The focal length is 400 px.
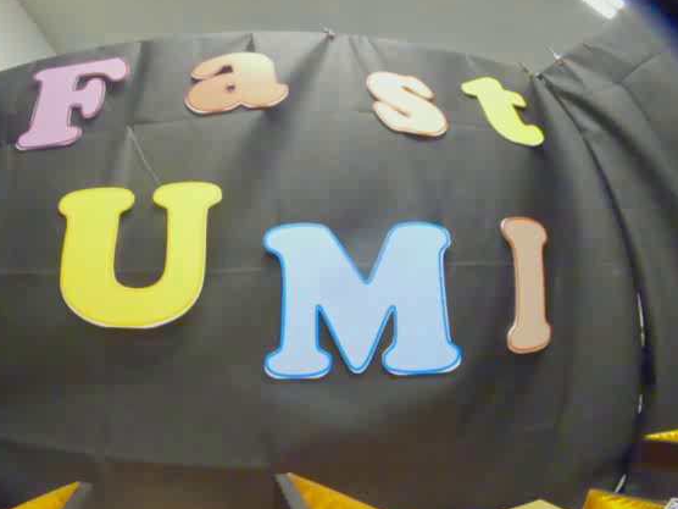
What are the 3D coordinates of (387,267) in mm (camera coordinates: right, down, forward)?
(94, 26, 749)

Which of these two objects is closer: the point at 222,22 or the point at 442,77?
the point at 442,77

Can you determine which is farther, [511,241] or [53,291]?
[511,241]

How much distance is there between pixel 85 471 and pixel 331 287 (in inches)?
23.99

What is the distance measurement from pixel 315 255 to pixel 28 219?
2.001 ft

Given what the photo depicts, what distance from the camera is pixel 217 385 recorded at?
0.615 meters

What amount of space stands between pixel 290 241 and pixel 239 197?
14.4cm

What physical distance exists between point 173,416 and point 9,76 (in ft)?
3.867

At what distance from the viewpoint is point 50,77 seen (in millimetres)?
775

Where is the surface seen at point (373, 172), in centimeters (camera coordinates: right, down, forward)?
(8.4, -19.6, 82.7)

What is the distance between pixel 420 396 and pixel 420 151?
57.7 centimetres

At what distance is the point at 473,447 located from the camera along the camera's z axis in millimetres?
701

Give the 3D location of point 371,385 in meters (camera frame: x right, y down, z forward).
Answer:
(0.071, 0.258, 0.674)

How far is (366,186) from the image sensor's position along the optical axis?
812mm

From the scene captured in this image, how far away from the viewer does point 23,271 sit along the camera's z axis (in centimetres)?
58.9

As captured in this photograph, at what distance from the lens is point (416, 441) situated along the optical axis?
663mm

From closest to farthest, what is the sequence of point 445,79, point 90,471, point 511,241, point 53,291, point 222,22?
1. point 90,471
2. point 53,291
3. point 511,241
4. point 445,79
5. point 222,22

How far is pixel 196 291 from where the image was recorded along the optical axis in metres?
0.667

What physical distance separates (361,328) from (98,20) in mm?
2530

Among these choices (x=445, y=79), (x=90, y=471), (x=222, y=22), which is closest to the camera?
(x=90, y=471)

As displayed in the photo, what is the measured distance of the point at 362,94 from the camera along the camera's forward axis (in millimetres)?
900

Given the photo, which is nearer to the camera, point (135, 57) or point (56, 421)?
point (56, 421)

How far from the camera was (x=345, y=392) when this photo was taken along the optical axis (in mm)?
658
